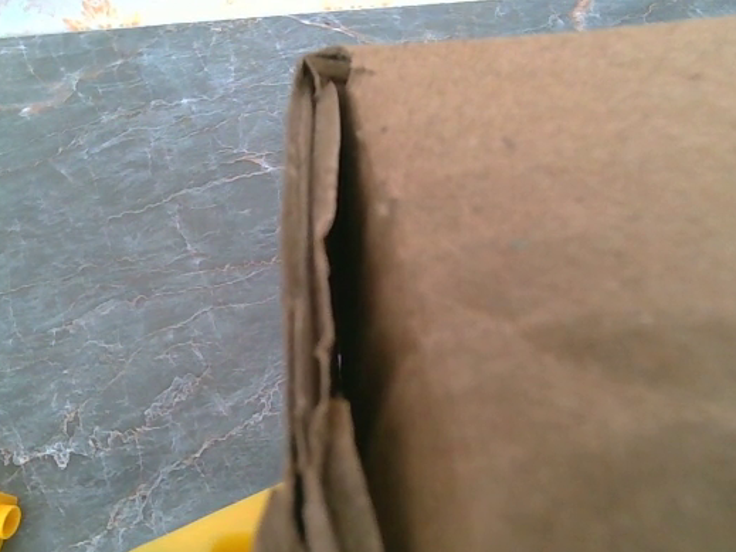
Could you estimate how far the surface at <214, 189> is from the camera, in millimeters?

235mm

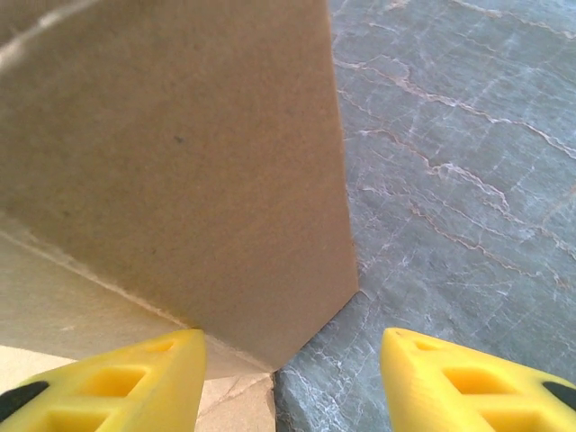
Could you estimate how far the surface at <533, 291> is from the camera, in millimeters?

151mm

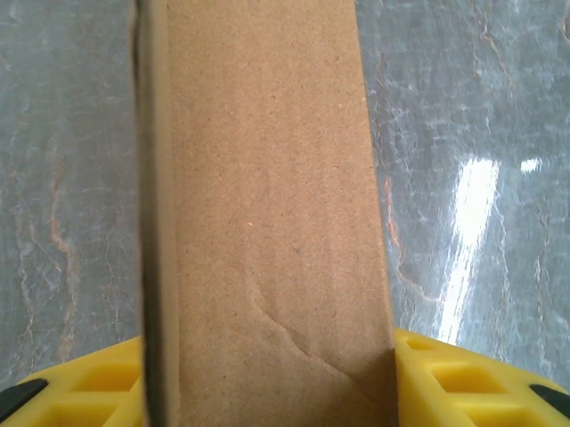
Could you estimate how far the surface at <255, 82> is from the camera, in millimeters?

83mm

